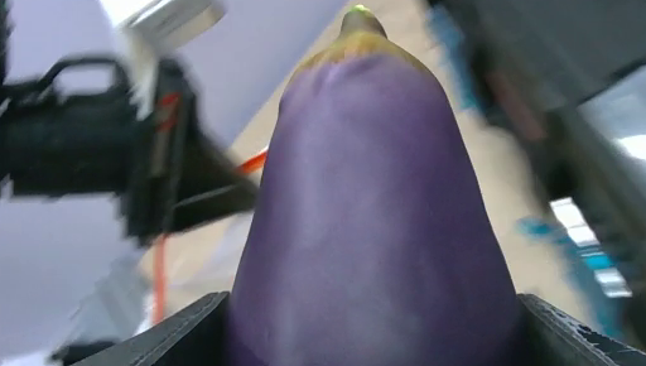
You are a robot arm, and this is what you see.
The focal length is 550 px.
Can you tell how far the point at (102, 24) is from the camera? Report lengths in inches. 26.1 inches.
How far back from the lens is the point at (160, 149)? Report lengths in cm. 30.6 centimeters.
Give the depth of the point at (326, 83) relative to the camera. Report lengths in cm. 13.3 centimeters.
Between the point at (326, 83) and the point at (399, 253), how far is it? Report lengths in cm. 4.7 centimeters.
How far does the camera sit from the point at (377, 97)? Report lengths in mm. 128 millimeters.
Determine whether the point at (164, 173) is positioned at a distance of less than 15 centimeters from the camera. No.
